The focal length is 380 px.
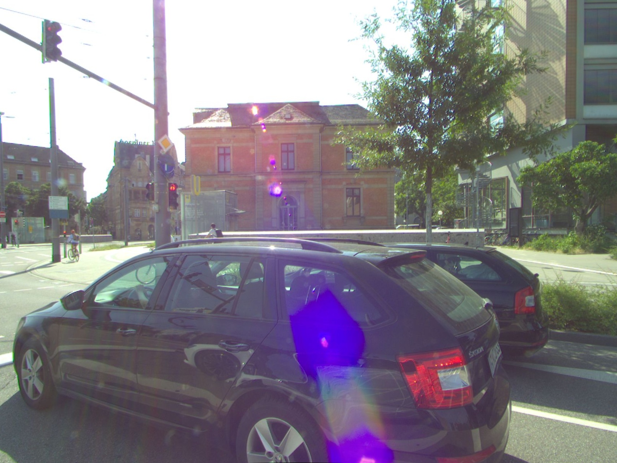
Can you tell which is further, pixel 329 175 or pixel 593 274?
pixel 329 175

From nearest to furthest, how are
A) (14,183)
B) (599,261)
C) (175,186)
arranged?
(175,186), (599,261), (14,183)

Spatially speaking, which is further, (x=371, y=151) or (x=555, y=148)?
(x=371, y=151)

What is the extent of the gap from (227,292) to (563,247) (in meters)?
22.2

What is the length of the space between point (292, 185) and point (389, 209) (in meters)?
9.47

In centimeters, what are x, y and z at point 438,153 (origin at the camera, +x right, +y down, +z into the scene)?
(266, -154, 791)

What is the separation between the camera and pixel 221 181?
3624 centimetres

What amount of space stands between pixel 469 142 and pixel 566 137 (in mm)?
1425

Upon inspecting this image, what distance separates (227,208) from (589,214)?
2283 cm

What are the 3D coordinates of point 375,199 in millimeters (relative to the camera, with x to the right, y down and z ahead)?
(6239, -2932, 36164)

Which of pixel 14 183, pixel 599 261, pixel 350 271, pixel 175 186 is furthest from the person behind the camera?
pixel 14 183

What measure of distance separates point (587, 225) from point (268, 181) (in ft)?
80.7

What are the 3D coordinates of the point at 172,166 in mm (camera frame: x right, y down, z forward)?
(-4289, -1955, 11826)

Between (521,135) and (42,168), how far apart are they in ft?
307

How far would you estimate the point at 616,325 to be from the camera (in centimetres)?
576

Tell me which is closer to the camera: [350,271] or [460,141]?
[350,271]

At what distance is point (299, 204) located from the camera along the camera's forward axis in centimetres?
3541

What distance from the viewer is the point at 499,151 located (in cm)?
664

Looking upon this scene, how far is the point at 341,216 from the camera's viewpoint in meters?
36.2

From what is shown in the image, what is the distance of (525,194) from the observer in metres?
29.6

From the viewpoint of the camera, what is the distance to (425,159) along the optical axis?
714 cm

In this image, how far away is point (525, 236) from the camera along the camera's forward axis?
2954cm

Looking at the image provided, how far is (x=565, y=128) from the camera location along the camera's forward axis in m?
6.16
